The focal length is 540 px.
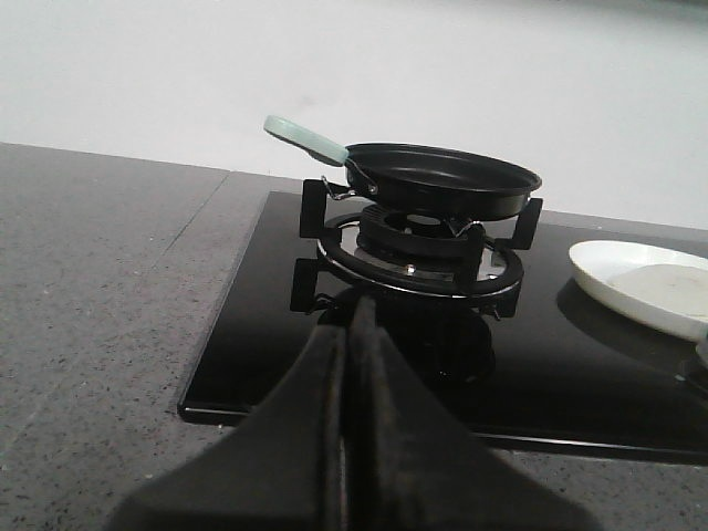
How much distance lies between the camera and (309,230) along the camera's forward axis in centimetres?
44.7

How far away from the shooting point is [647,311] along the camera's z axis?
390mm

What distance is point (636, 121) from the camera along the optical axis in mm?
728

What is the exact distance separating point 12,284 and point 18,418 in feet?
0.47

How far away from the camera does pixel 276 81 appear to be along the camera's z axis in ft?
2.25

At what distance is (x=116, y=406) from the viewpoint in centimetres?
25.0

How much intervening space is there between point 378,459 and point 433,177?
445 millimetres

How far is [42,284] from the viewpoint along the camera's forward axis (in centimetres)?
35.3

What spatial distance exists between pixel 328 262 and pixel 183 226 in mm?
148

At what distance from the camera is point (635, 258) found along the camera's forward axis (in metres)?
0.53

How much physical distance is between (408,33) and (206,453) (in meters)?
0.67

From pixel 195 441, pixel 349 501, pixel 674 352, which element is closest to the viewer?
pixel 349 501

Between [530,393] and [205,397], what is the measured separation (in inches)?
6.76

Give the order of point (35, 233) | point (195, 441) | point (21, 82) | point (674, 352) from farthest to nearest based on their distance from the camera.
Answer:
point (21, 82)
point (35, 233)
point (674, 352)
point (195, 441)

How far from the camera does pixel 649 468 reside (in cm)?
25.6

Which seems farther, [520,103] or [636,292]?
[520,103]

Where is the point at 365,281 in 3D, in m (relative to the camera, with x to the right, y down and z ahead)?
(0.008, 0.031, 0.407)

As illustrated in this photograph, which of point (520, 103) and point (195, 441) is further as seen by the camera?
point (520, 103)

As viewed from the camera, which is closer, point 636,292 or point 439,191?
point 439,191

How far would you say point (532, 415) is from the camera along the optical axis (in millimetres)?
278

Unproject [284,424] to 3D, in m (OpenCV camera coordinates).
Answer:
(-0.010, 0.026, 0.078)

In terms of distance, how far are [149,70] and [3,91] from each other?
0.18m

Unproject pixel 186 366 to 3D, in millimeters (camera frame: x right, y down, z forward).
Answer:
(-88, 66, 286)
